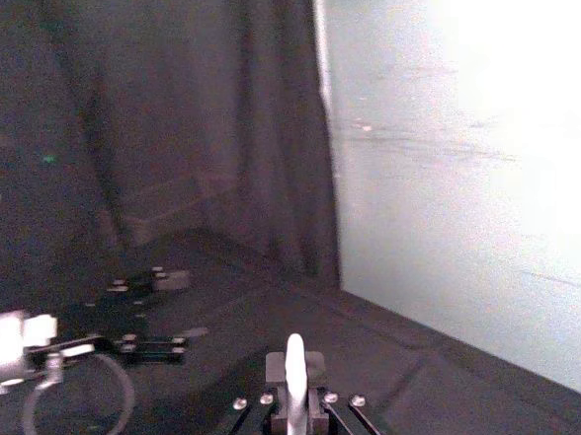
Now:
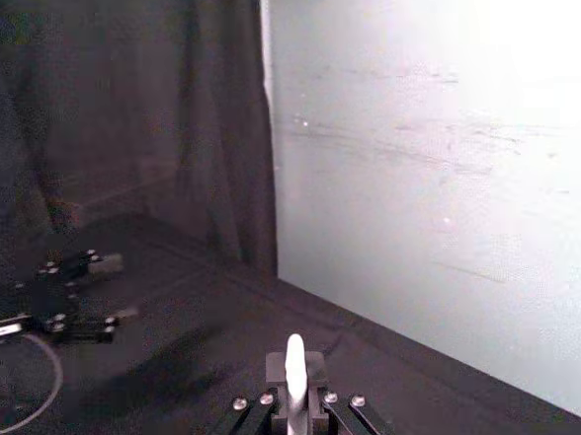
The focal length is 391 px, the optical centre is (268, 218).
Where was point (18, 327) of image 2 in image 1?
[90, 348]
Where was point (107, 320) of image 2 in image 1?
[175, 340]
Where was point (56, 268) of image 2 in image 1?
[124, 286]
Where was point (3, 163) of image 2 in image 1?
[74, 184]
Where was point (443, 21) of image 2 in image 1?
[523, 3]
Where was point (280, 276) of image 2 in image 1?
[345, 289]
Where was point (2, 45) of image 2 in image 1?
[72, 73]
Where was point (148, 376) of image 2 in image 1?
[219, 398]
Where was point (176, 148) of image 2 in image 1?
[235, 161]
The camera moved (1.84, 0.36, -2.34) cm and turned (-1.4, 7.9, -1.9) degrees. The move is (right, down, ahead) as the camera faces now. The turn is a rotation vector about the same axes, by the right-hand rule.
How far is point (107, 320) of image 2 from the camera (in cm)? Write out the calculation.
Match in image 1: (175, 340)
Lens distortion: small
With the camera's turn undone = (175, 340) rotated by (1.4, -7.9, 1.9) degrees = (113, 331)
Disparity in y = 331 - 320 = 11 px
Pixels from centre = 331 - 218 = 113 px
Depth = (focal length * move down - pixels from centre * move ahead) / disparity = (391 * 0.36 - 113 * (-2.34)) / 11 = (140.76 - (-264.42)) / 11 = 405.18 / 11 = 36.8 cm
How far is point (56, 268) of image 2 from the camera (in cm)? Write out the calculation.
Match in image 1: (124, 286)
Lens distortion: small
With the camera's turn undone = (124, 286) rotated by (1.4, -7.9, 1.9) degrees = (58, 274)
Disparity in y = 274 - 268 = 6 px, too small to triangulate
Depth ≈ 40.1 cm
